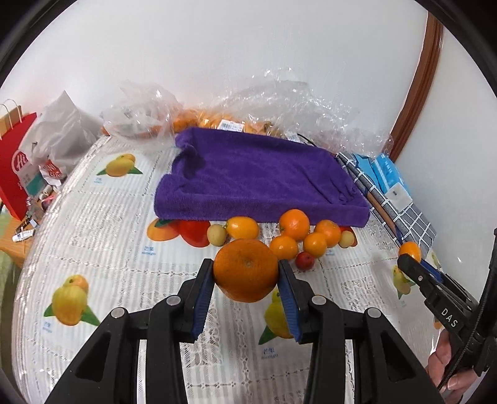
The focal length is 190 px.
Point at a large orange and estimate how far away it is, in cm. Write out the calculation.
Pixel: (246, 270)
Edges: (213, 270), (278, 270)
Size in pixels = 278 - 213 = 65 px
Actual size ≈ 3.7 cm
Depth = focal length · actual size / size in pixels = 190 · 3.7 / 65 = 10.8 cm
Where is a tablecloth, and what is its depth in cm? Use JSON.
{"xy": [102, 255], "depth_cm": 17.7}
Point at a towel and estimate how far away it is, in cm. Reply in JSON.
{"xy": [258, 183], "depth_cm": 32.2}
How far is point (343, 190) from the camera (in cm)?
35.6
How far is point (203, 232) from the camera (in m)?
0.236
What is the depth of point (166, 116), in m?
0.265
